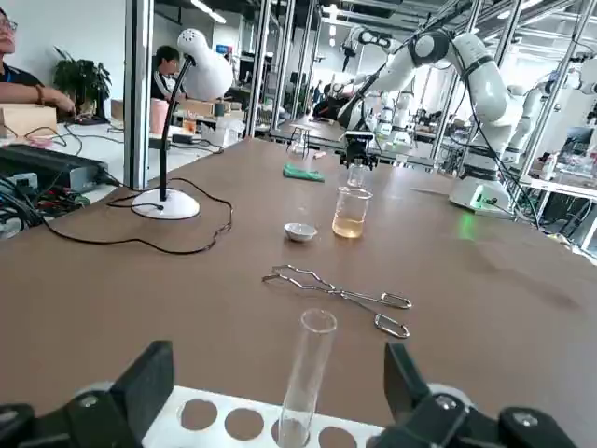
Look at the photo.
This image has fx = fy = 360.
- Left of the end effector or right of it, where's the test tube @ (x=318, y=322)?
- Right
